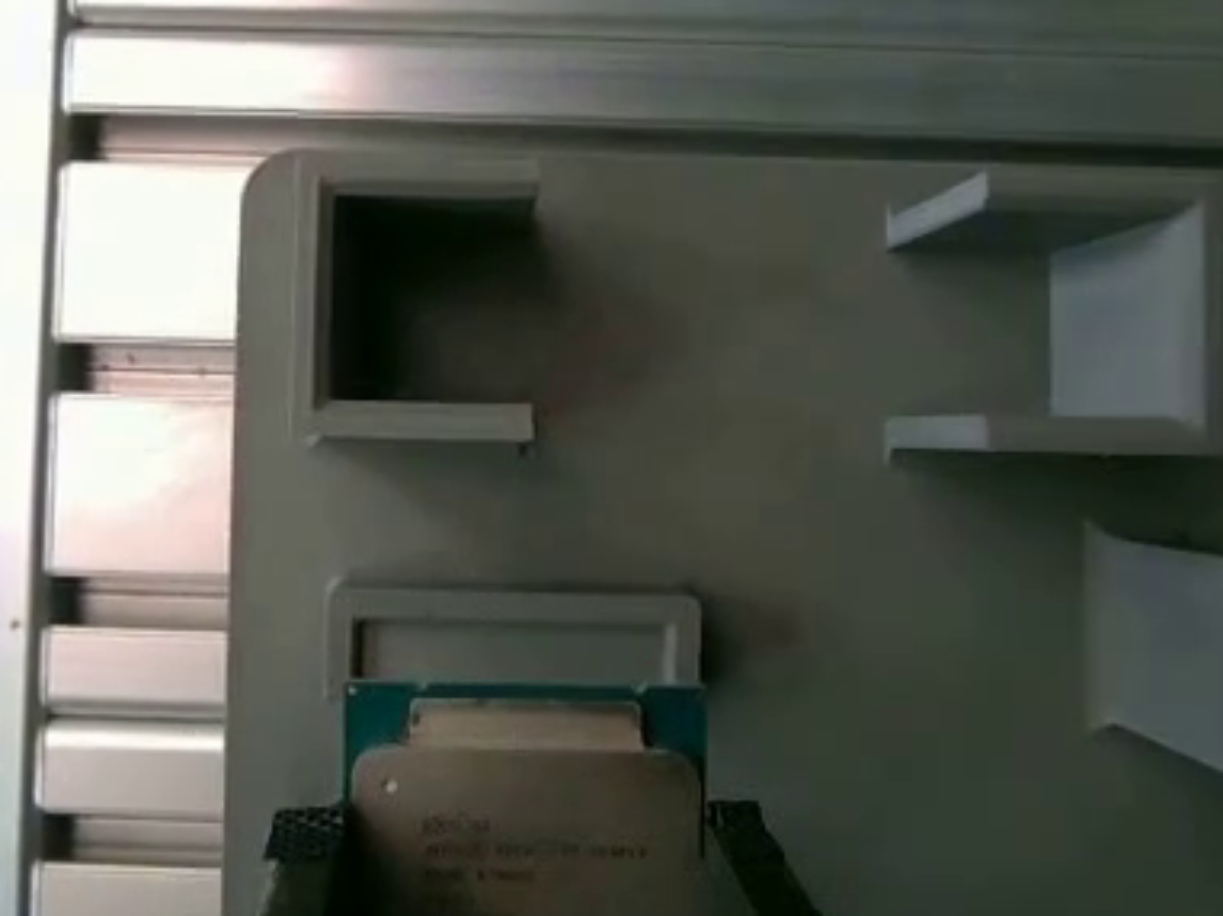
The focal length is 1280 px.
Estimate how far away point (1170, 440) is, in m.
0.170
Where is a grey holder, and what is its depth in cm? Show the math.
Position in the image: (1131, 248)
Opposite edges: (1053, 173), (1056, 452)
Apparent size = √((1056 - 1053)² + (452 - 173)²) = 279 px
Real size ≈ 3.8 cm
Depth = focal length × real size / apparent size = 1280 × 3.8 / 279 = 17.4 cm
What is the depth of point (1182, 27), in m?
0.219
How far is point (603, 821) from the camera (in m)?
0.153
